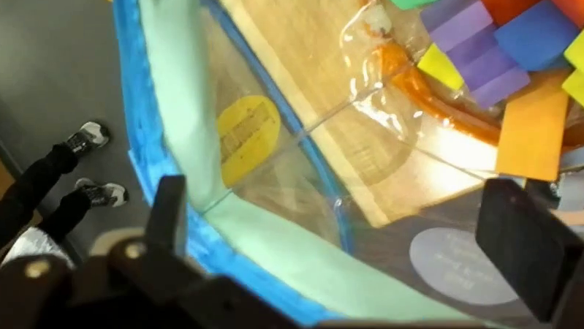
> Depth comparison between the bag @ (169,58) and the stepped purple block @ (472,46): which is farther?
The stepped purple block is farther.
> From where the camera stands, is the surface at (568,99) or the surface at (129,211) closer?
That would be the surface at (568,99).
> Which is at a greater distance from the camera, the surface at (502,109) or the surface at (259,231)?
Probably the surface at (502,109).
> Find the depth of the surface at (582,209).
35.2 cm or so.
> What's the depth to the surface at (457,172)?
I'd say 46.9 cm.
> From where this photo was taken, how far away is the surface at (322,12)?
46.4 cm, roughly.
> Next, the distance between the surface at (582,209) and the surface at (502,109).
Straight line: 10.1 cm.
